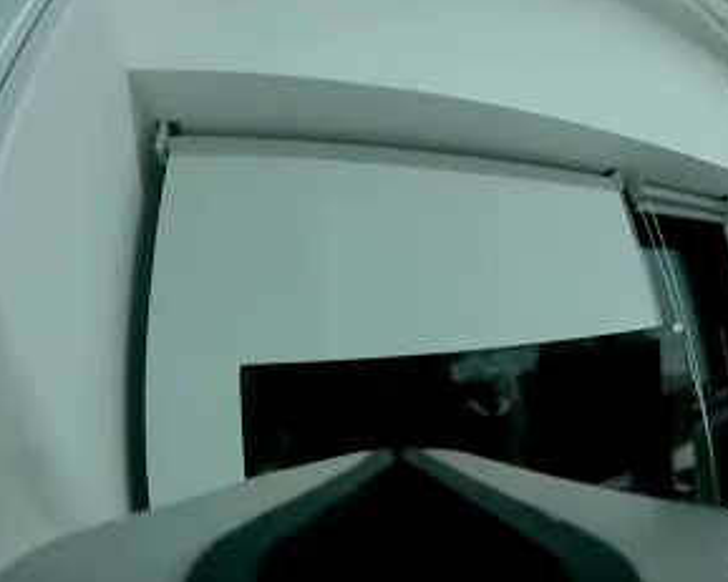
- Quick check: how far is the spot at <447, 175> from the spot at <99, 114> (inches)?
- approx 28.5 inches
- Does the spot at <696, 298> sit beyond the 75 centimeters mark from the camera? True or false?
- true
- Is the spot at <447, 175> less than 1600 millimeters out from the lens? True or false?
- true
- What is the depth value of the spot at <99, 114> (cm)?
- It's about 51.2 centimeters away.
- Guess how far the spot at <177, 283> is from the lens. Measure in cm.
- About 66.5 centimeters.
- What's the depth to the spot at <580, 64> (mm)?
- The camera is 938 millimeters from the spot at <580, 64>.
